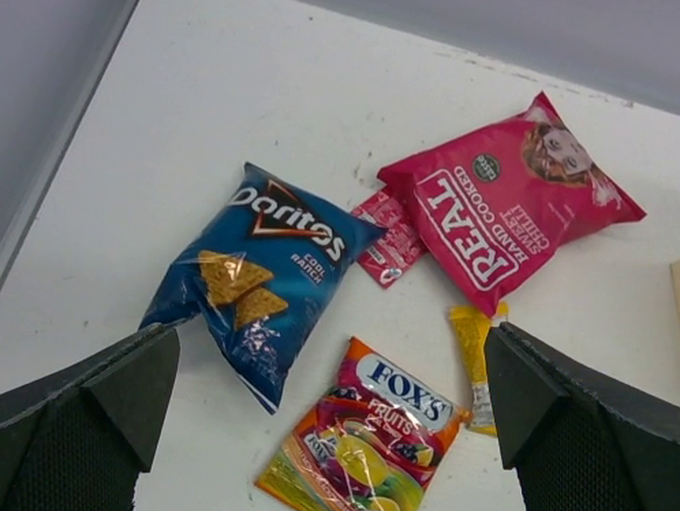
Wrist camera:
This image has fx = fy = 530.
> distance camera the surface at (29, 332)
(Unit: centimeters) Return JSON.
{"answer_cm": 47.9}
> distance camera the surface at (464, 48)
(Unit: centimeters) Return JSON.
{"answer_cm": 71.7}
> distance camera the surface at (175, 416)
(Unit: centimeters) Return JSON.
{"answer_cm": 46.9}
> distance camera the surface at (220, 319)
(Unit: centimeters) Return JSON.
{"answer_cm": 41.4}
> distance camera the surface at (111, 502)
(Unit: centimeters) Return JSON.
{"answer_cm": 10.9}
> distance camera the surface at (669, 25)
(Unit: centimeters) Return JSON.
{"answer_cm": 66.9}
